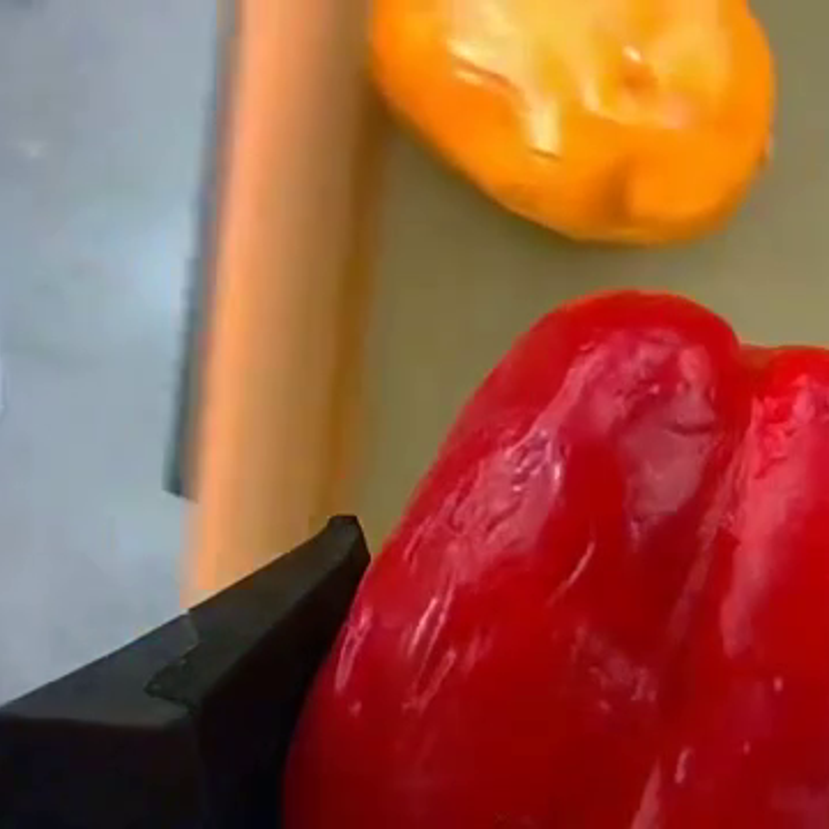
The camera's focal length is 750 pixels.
Would the red pepper @ <641, 655> need a longer hook than the orange pepper @ <595, 102> to pull it in to the camera?
Answer:
no
Would the test x > width / 2 evaluate to true for the orange pepper @ <595, 102>?
Answer:
yes
